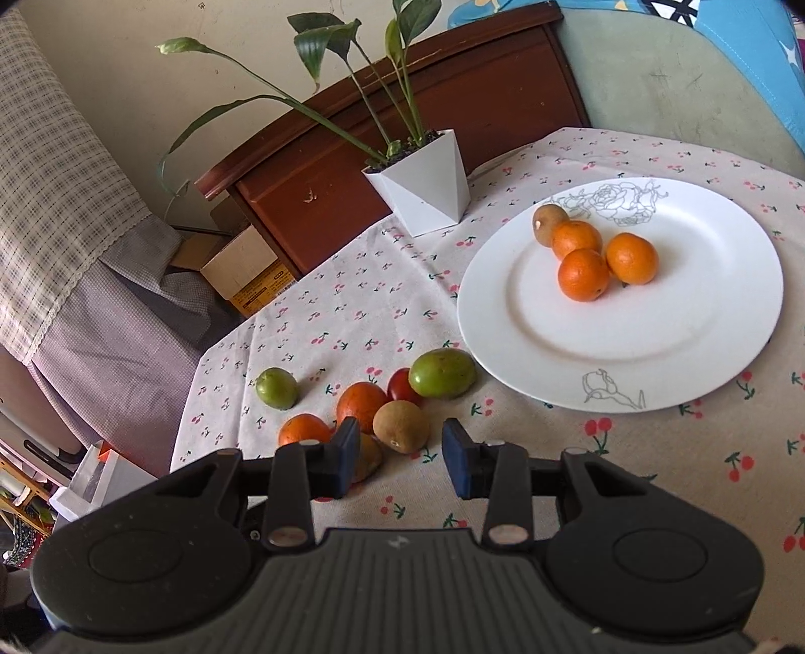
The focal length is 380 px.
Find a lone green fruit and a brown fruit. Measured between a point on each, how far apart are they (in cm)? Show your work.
Lone green fruit: at (275, 386), depth ≈ 25.4 cm
Brown fruit: at (550, 224), depth ≈ 22.0 cm
Difference in the image plane ≈ 21.3 cm
Depth difference = 25.4 − 22.0 = 3.4 cm
Total distance = √(difference in the image plane² + depth difference²) = √(21.3² + 3.4²) = 21.6 cm
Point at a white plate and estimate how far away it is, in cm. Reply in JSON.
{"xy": [705, 322], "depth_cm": 13.5}
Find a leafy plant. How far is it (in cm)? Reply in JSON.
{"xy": [425, 189], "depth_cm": 32.7}
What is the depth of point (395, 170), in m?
0.31
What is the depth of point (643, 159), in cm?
26.1
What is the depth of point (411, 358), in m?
0.24
